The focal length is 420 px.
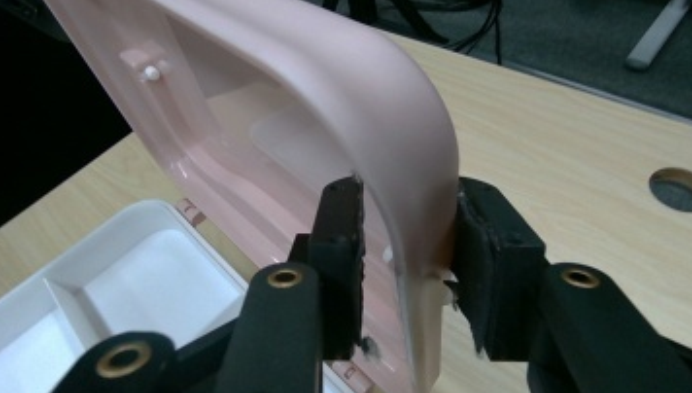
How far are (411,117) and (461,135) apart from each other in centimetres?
37.1

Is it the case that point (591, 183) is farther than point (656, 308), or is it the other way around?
point (591, 183)

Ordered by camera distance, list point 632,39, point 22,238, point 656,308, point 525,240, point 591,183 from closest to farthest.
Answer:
point 525,240 → point 656,308 → point 591,183 → point 22,238 → point 632,39

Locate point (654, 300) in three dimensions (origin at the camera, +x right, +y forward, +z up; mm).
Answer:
(227, 300, -77)

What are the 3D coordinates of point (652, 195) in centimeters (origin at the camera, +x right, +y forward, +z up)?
(26.5, 35.0, 0.1)

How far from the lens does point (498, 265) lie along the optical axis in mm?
73

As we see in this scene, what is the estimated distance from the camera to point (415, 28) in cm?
163.6

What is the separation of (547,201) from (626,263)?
7.9cm

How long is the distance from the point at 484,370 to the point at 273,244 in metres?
0.176

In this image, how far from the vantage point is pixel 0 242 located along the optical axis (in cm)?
46.2

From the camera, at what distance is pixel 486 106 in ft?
1.473

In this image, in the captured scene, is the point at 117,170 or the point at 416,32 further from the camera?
the point at 416,32

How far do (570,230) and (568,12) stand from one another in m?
1.585

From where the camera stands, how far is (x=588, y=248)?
333 millimetres

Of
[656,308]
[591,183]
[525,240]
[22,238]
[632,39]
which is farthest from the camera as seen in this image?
[632,39]

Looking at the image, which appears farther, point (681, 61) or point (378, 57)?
point (681, 61)

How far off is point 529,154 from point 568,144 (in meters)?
0.040

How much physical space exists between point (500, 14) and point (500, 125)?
1.453 metres

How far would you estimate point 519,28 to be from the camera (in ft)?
5.140

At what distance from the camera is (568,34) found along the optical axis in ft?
4.898

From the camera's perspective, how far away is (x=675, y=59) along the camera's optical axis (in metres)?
1.321

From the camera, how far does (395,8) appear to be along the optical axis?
1707 millimetres

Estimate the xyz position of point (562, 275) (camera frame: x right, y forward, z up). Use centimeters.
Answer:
(3.6, 6.9, -1.3)
